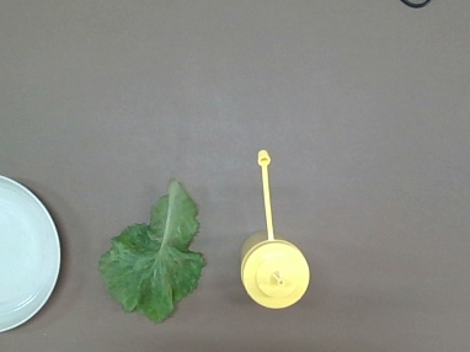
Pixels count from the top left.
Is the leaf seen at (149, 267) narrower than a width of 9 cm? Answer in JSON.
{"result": false}
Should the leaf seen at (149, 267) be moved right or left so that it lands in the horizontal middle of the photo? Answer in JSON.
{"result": "right"}
